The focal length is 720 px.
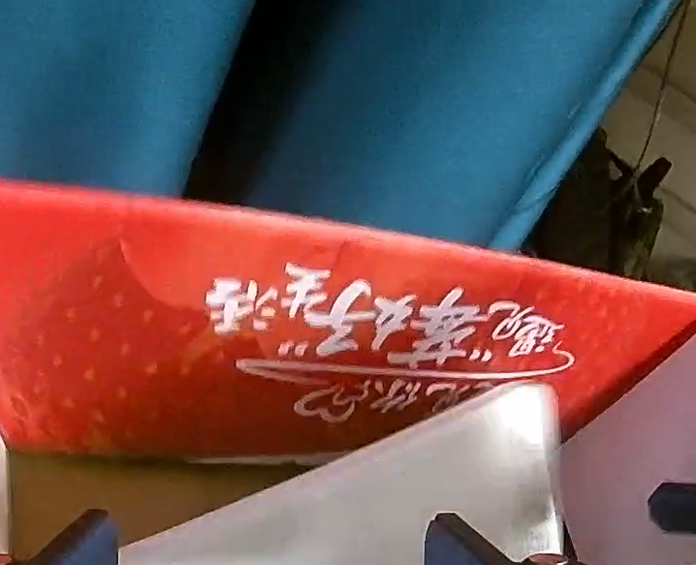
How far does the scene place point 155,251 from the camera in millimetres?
179

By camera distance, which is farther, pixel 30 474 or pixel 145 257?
pixel 30 474

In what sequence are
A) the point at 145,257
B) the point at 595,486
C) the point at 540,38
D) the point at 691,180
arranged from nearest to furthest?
the point at 145,257 < the point at 540,38 < the point at 595,486 < the point at 691,180

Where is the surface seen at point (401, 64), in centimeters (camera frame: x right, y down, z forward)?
(2.1, -8.3, 26.7)

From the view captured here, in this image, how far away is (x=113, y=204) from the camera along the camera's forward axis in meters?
0.168

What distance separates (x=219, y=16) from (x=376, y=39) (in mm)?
60

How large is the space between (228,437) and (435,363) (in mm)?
76

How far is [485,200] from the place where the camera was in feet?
1.003

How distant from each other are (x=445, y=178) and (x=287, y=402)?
0.119 m

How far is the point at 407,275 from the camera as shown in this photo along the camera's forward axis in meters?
0.208

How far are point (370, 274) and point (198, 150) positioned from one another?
4.37 inches

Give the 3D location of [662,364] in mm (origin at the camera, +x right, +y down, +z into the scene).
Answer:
(133, 32, 284)

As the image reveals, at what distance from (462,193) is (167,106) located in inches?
4.98

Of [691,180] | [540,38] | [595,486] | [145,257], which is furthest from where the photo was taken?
[691,180]

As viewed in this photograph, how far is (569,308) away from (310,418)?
0.318 feet

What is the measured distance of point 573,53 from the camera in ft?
0.862

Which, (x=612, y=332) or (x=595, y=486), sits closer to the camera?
(x=612, y=332)

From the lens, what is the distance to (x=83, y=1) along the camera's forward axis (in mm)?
204

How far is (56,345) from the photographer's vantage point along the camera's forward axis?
0.194 m

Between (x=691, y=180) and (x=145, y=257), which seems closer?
(x=145, y=257)

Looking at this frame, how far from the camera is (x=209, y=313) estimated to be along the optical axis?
0.655ft

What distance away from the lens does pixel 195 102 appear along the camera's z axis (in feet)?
0.843

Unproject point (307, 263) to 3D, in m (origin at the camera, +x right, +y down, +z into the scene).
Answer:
(-0.011, -0.005, 0.194)
